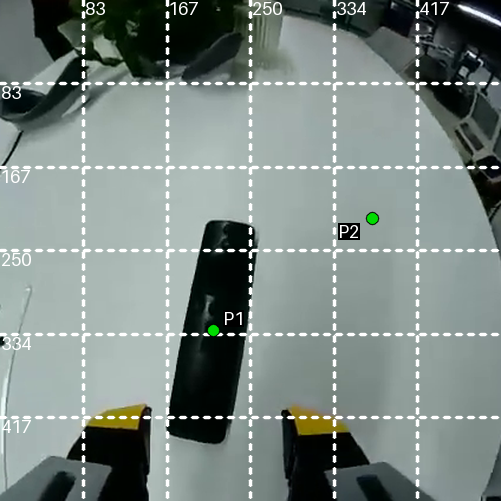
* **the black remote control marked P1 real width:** 1.6 inches
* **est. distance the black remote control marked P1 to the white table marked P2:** 7.1 inches
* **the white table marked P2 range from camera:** 7.8 inches
